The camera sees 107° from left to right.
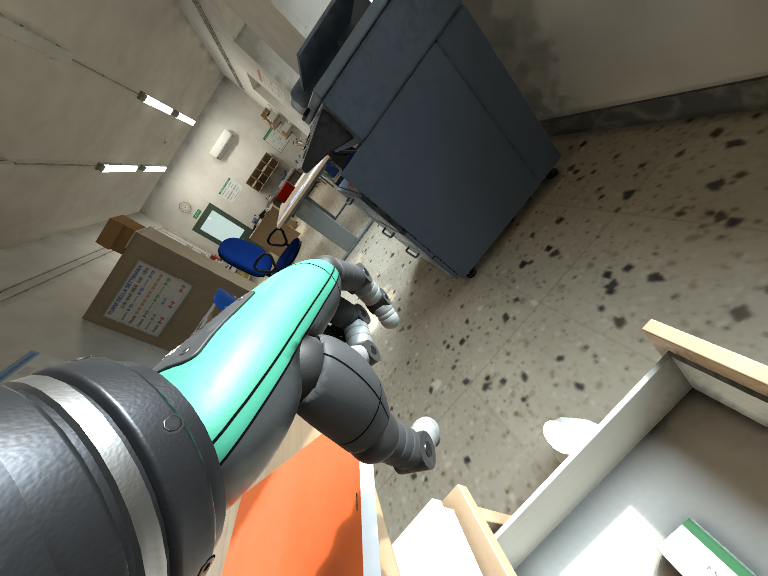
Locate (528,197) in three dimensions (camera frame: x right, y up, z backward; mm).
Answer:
(644, 403, -1275)

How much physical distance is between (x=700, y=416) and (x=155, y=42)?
6.859 m

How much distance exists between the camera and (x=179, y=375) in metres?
0.073

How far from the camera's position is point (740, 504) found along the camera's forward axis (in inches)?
12.13

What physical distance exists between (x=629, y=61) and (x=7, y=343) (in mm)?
5680

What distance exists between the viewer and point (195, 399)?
6.7 centimetres

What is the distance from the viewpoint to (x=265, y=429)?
73 mm

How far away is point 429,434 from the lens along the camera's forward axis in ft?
0.486

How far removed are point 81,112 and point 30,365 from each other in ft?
11.031

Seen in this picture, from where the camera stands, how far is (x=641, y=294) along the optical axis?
2.669ft

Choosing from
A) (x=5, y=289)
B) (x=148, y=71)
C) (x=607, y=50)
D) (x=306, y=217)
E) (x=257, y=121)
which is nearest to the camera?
(x=607, y=50)

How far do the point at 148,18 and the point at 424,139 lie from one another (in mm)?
5516

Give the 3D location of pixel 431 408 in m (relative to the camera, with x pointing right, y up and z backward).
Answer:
(0.193, -0.490, -1.163)

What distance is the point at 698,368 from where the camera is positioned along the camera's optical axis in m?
0.310

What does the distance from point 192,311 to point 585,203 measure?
5094mm

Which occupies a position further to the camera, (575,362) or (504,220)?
(504,220)

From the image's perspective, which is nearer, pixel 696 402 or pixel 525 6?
pixel 696 402

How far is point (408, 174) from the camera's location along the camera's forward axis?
1.078 meters

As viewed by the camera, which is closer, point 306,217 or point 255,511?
point 255,511

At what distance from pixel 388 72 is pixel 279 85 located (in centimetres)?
463.4

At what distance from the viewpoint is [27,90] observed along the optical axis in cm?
306.5

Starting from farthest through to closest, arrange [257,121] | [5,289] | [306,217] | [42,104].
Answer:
[257,121]
[5,289]
[42,104]
[306,217]

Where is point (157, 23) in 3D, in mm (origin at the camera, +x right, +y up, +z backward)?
(-3313, 3869, -4187)
